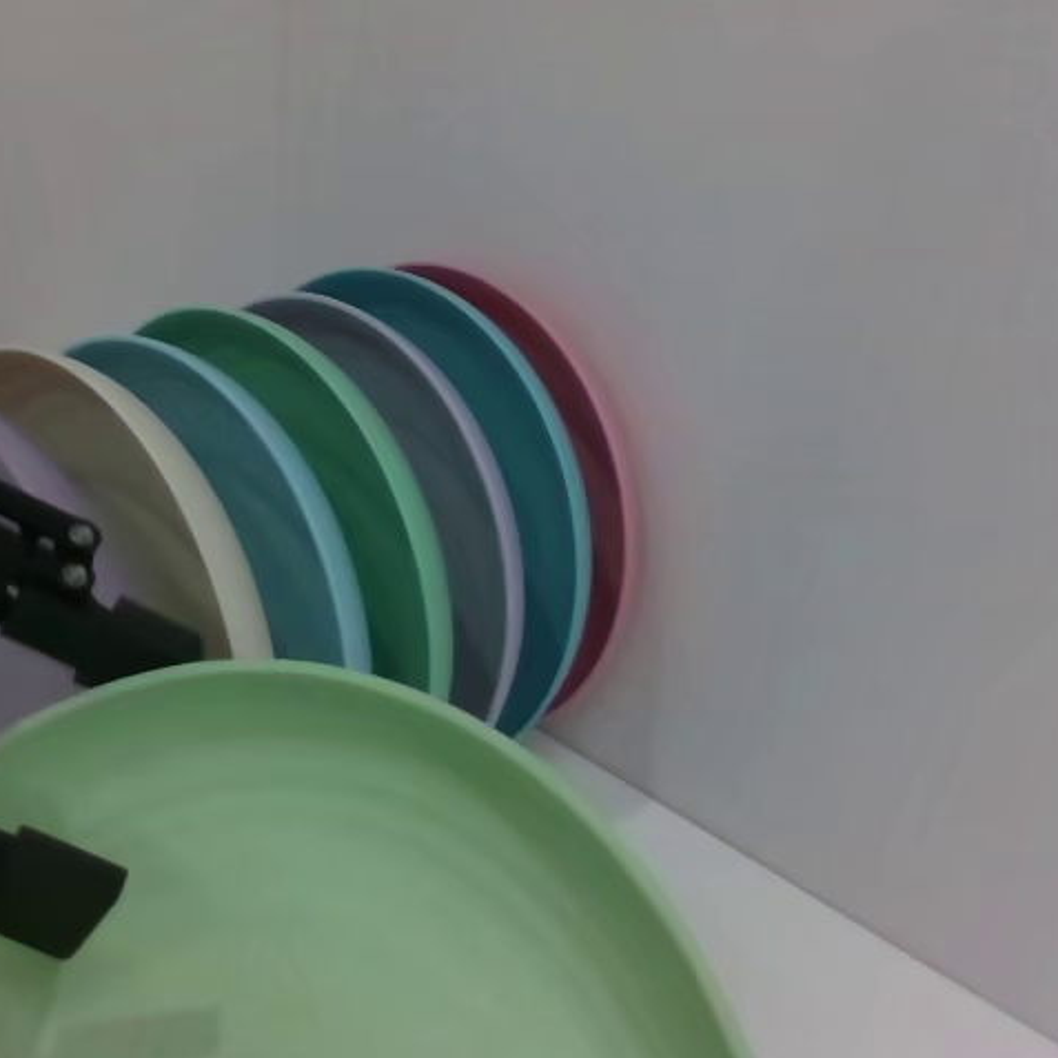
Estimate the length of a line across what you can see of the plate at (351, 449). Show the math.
Physical span ≈ 13.7 cm
Edges: (217, 311), (451, 651)
Apparent span = √((451 − 217)² + (651 − 311)²) = 413 px
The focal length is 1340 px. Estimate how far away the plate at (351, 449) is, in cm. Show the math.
Depth = focal length × physical span ÷ apparent span = 1340 × 13.7 ÷ 413 = 44.5 cm
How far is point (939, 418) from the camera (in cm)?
40.5
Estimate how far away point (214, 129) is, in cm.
57.4
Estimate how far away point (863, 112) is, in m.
0.391
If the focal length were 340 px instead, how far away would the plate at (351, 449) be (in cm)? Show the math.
Depth = focal length × physical span ÷ apparent span = 340 × 13.7 ÷ 413 = 11.3 cm
